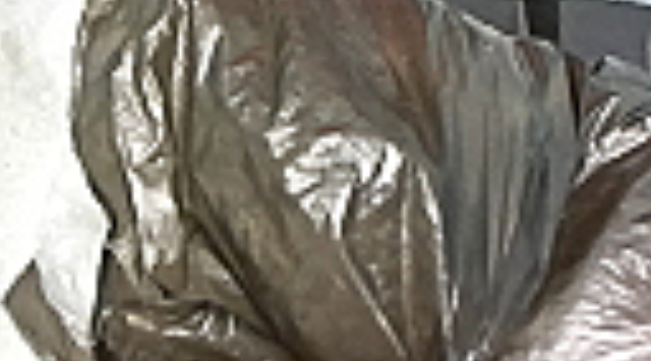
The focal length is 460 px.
Ranking point [211, 302] and point [577, 7] by distance from the camera, which comes out farther? point [577, 7]
How far from the camera would you say the trash bag at [297, 190] is? Measure in cm. Number only. 12.8
what is distance of point [297, 338] to the camera
Measure in cm. Number only. 13.0
